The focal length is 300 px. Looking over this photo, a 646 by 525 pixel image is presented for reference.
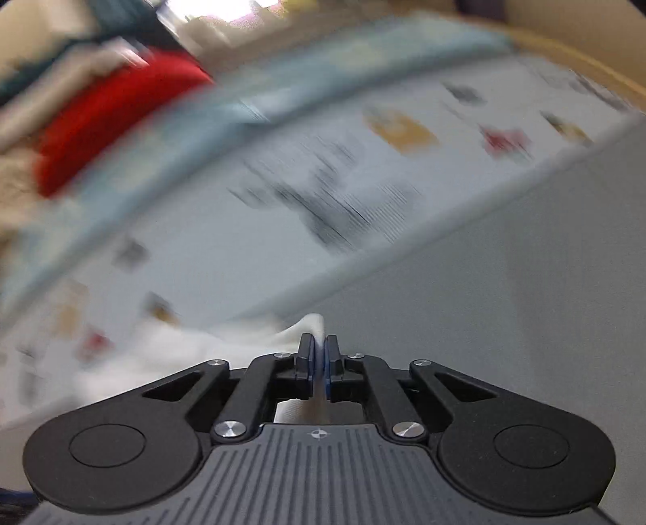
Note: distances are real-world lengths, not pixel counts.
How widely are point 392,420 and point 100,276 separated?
548 mm

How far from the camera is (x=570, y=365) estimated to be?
15.6 cm

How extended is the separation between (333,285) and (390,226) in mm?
82

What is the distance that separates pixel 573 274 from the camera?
192mm

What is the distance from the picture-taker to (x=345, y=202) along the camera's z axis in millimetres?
329

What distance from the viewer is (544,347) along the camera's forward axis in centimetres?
17.3

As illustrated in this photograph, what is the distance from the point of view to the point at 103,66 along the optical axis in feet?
1.712

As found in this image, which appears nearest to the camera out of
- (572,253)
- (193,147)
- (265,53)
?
(572,253)

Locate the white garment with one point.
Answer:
(306,327)

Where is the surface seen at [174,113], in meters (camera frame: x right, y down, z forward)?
(-0.352, -0.382, 0.597)

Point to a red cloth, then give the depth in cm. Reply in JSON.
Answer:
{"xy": [113, 117], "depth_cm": 53.5}

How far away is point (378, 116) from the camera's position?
0.431m

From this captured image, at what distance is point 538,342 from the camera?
6.99 inches

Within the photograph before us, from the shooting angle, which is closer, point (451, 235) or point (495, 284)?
point (495, 284)

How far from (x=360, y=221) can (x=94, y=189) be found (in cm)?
71.8

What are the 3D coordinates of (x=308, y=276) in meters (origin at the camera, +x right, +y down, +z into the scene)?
(-0.011, 0.004, 0.284)

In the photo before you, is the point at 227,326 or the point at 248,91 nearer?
the point at 227,326

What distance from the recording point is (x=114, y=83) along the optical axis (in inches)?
21.49

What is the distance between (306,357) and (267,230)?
25.8cm
